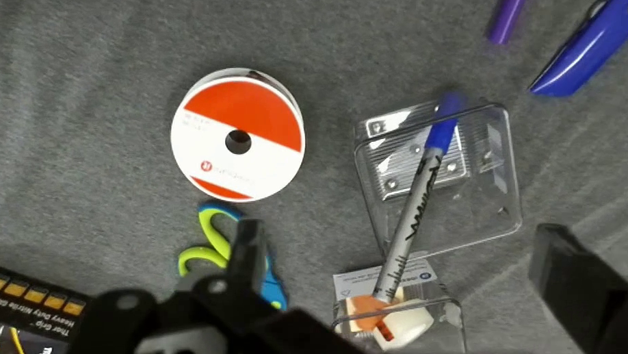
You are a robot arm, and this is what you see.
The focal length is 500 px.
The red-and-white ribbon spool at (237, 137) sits 37.3 cm from the camera.
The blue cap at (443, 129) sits 37.0 cm from the camera.
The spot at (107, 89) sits 38.0 cm from the camera.
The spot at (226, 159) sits 38.0 cm from the camera.
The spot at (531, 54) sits 38.1 cm from the camera.
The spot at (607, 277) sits 12.7 cm from the camera.
